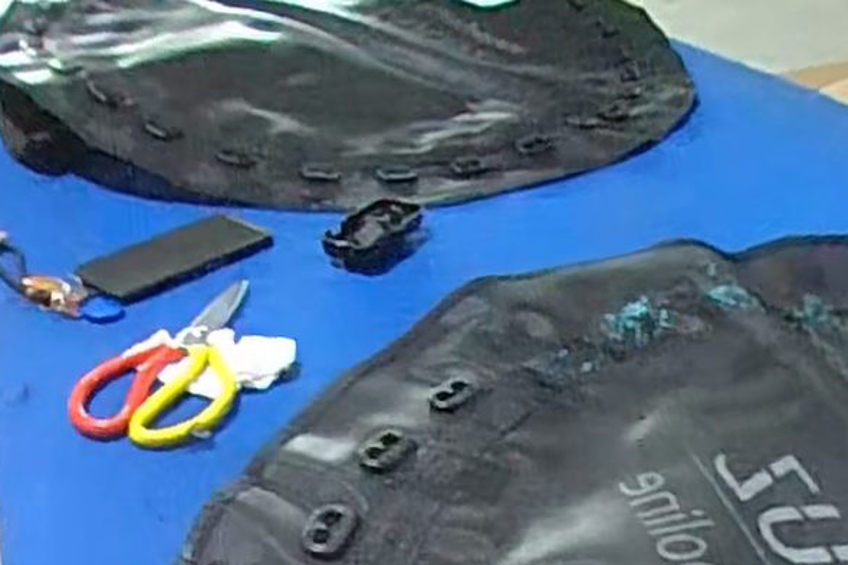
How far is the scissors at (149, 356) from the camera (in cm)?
75.5
